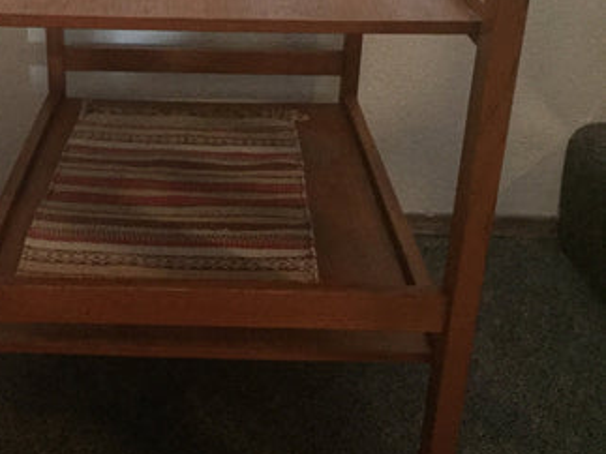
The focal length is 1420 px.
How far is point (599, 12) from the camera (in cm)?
163.6
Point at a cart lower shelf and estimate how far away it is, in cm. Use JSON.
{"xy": [218, 314], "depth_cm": 111.0}
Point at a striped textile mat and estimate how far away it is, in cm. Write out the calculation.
Pixel: (177, 197)
Endpoints: (38, 209), (304, 190)
Span in the image = sqrt((304 - 38)^2 + (209 - 190)^2) = 267 px
Actual span: about 24.7 cm
Depth = focal length * actual span / span in the image = 1420 * 24.7 / 267 = 131.4 cm
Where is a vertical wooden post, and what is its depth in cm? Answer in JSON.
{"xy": [475, 226], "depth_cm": 106.2}
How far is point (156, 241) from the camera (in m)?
1.232
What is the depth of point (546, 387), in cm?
145.2
